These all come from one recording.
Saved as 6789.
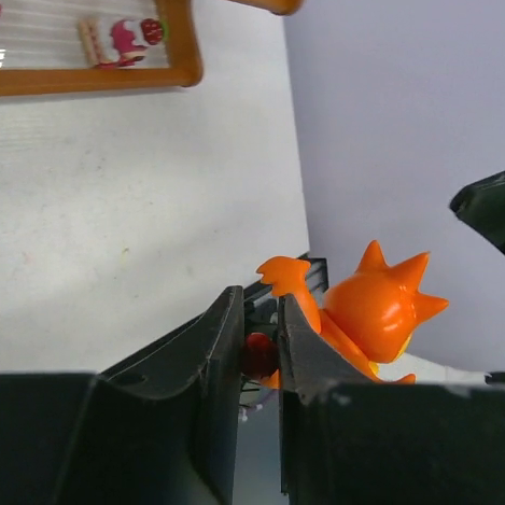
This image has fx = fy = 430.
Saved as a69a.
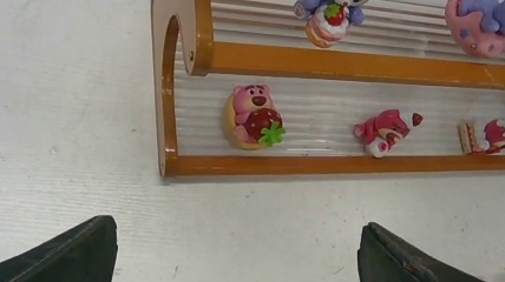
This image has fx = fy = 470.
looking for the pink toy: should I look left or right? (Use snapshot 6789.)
left
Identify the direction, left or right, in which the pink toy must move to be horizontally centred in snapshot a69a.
left
